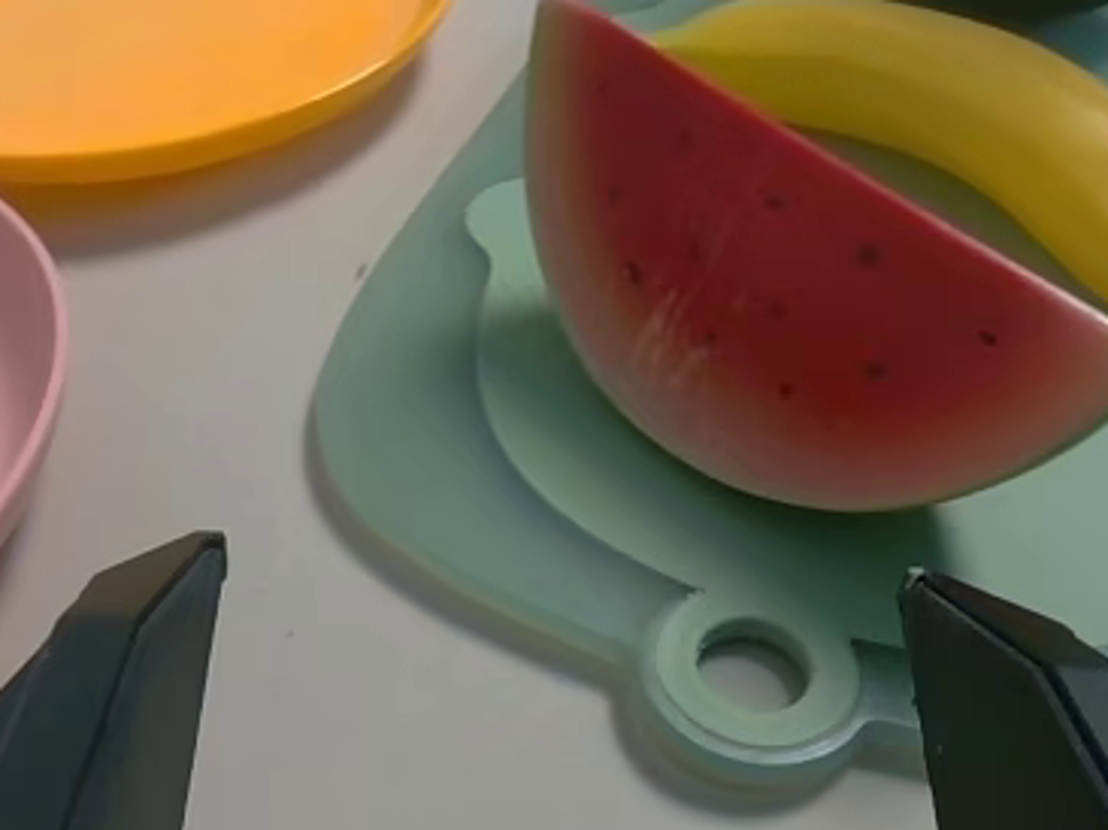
Query: Tell me how wide the watermelon is. (in centimeters)
Result: 6.2 cm
